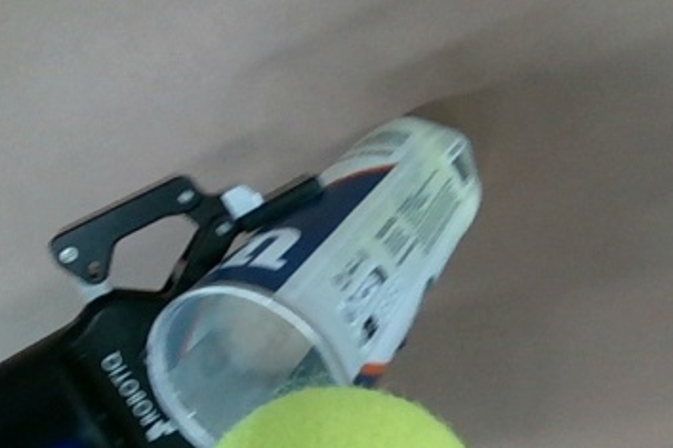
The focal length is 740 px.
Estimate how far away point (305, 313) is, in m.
0.224
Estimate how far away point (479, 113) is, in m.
0.380
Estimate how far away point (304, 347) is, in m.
0.274
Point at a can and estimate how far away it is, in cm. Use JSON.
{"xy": [313, 304], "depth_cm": 22.9}
